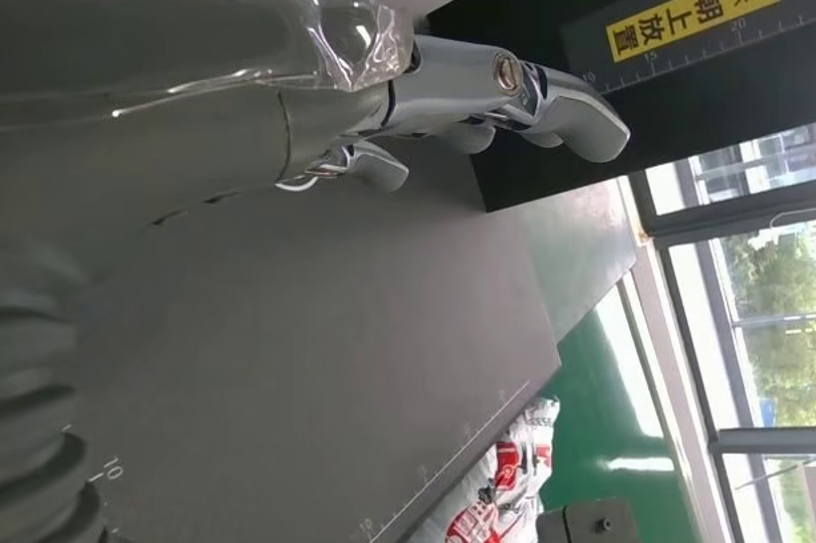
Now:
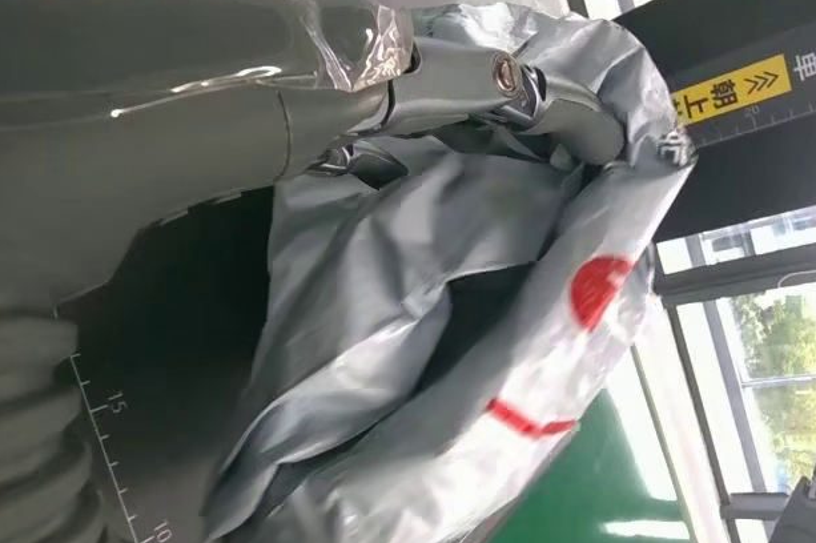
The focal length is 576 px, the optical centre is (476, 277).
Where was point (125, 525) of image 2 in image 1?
hidden
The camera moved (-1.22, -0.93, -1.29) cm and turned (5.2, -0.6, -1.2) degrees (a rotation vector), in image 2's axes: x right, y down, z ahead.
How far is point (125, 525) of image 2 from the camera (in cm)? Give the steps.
Same point in image 1: hidden, so can't triangulate
Depth ≈ 19.3 cm
